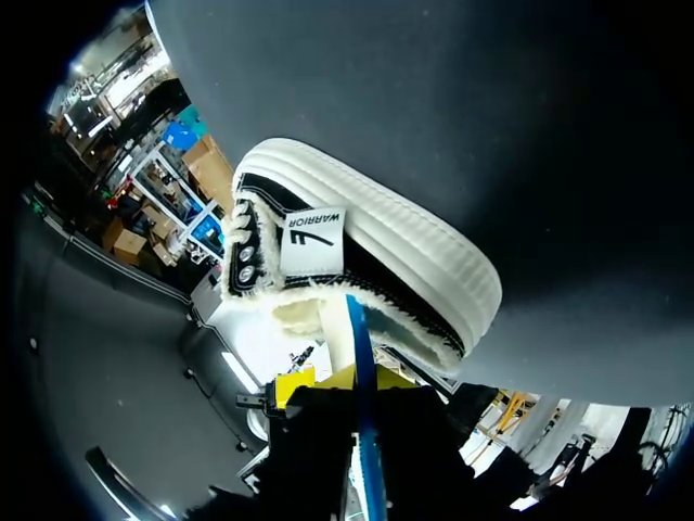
Q1. If you stretched a string from the brightly lit shoe near column 412, row 262 straight to the point at column 211, row 217, how long would it be?
A1. Roughly 120.6 inches

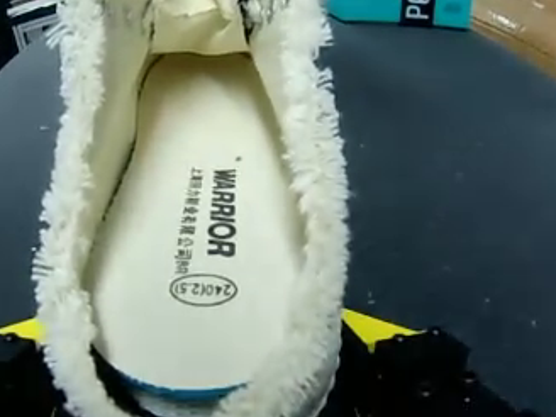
Q2. If you stretched a string from the insole near column 204, row 238 straight to the point at column 27, row 272, how long would it be?
A2. Roughly 3.5 inches

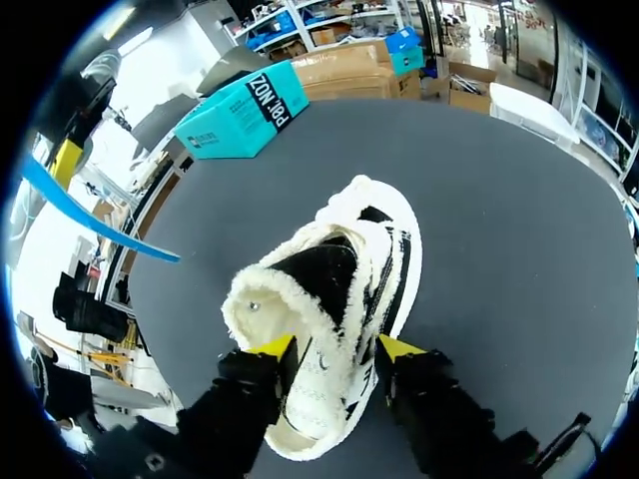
Q3. If you stretched a string from the point at column 446, row 161 straight to the shoebox near column 241, row 114, how long would it be?
A3. Roughly 14.5 inches

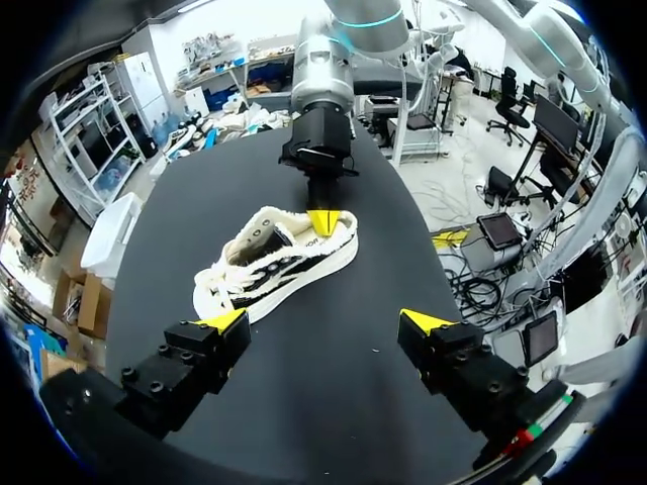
Q4. If you stretched a string from the shoe near column 274, row 265 straight to the point at column 218, row 80, how long would it be?
A4. Roughly 175.5 inches

